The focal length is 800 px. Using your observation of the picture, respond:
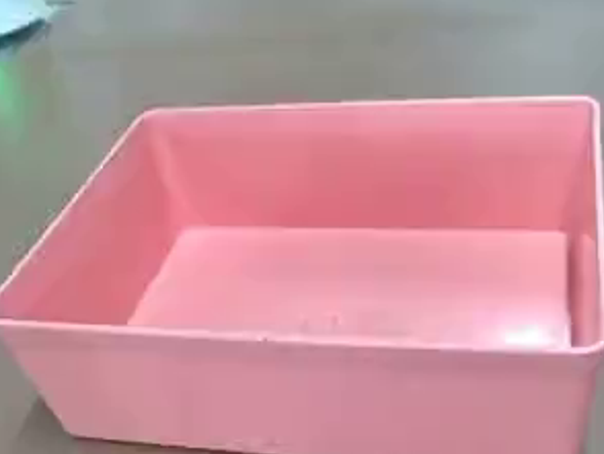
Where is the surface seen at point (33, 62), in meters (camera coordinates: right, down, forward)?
(-0.335, -0.203, 1.030)

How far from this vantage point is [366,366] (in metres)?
0.370

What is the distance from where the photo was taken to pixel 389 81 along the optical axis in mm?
824

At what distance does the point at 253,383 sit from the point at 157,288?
0.212 m

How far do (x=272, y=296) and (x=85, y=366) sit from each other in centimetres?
17.0

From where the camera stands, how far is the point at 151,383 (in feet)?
1.376

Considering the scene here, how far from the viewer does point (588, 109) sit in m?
0.514

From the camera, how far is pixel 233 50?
957 mm

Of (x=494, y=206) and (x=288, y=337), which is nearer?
(x=288, y=337)

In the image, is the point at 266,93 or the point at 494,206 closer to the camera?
the point at 494,206

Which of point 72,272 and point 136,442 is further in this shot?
point 72,272

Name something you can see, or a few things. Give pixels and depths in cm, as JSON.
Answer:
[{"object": "pink waste liquid container", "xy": [331, 282], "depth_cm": 56.4}]

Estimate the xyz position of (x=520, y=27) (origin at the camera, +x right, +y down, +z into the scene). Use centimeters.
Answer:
(23.5, -21.2, 88.3)

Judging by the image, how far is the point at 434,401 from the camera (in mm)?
375

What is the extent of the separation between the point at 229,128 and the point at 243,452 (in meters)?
0.247

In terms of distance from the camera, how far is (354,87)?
32.58 inches

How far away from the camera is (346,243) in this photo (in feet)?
1.969

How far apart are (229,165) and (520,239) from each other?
0.221 meters
